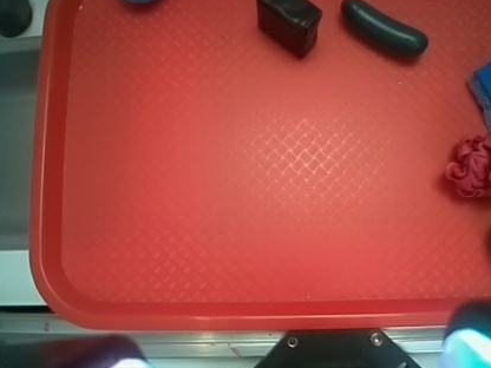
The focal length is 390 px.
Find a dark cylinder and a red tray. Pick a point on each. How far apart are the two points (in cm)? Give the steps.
Dark cylinder: pixel (385, 28), depth ≈ 29.9 cm
Red tray: pixel (298, 275), depth ≈ 29.6 cm
Offset in the image plane ≈ 20.3 cm
Depth offset = 29.9 − 29.6 = 0.3 cm
Straight-line distance = √(offset in the image plane² + depth offset²) = √(20.3² + 0.3²) = 20.3 cm
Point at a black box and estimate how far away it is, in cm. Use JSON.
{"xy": [288, 15], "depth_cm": 27.5}
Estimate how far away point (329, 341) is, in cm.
27.2
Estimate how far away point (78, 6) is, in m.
0.309
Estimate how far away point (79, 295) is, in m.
0.291
